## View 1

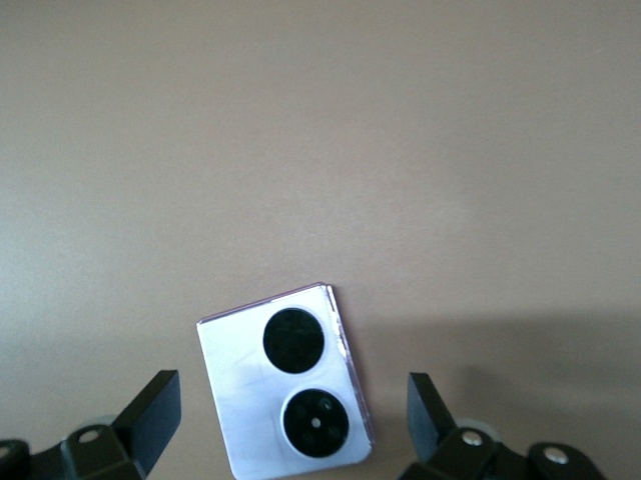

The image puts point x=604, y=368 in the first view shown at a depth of seventeen centimetres.
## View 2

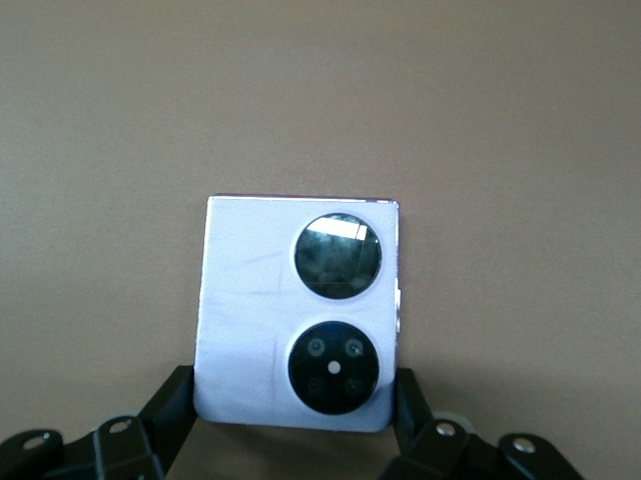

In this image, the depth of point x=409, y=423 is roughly twelve centimetres.
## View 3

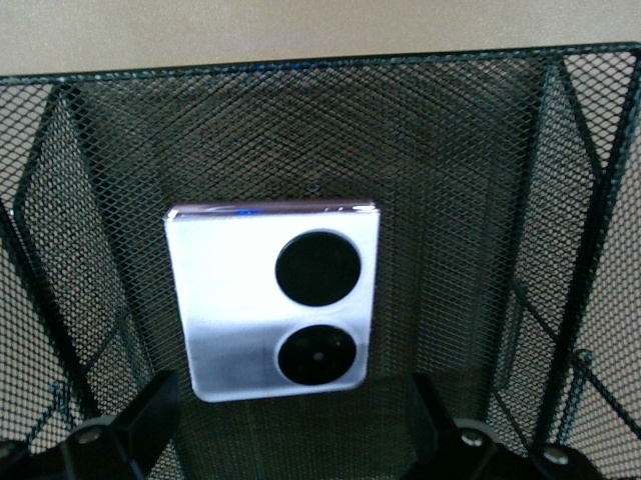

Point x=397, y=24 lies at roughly eighteen centimetres from the camera.
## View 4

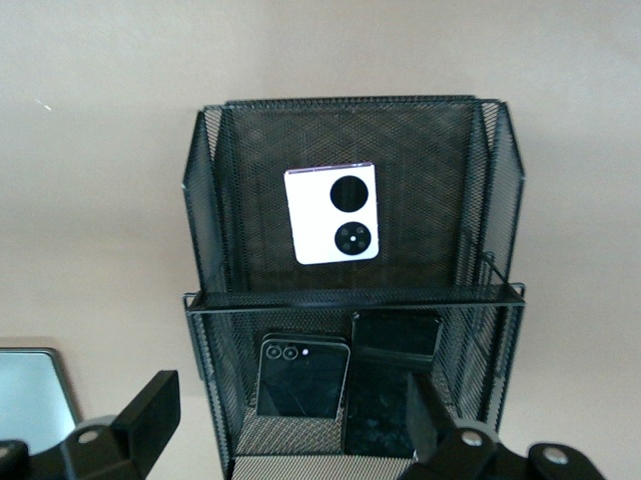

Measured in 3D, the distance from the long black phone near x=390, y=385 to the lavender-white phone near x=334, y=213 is fifteen centimetres.
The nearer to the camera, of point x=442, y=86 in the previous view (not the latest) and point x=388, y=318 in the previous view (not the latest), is point x=442, y=86 in the previous view (not the latest).
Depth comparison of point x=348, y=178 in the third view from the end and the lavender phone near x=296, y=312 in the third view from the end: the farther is point x=348, y=178 in the third view from the end.
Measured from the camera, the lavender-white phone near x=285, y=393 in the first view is nineteen centimetres away.
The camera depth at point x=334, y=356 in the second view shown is fourteen centimetres.
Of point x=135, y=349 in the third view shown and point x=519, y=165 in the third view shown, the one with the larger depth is point x=135, y=349 in the third view shown.
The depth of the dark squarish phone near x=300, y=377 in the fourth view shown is thirty-two centimetres.
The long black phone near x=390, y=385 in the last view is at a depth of thirty-three centimetres.
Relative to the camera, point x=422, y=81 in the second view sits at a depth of seventeen centimetres.
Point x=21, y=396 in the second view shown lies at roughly sixteen centimetres from the camera.
